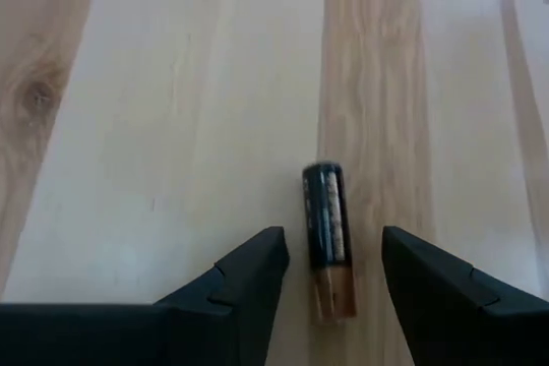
Estimate the actual length of the black-and-copper battery at (x=328, y=244). No need to be exact.
=> Roughly 2 in.
Along the viewing direction, how far away is the black-and-copper battery at (x=328, y=244)? No need to be exact.
=> Roughly 4 in.
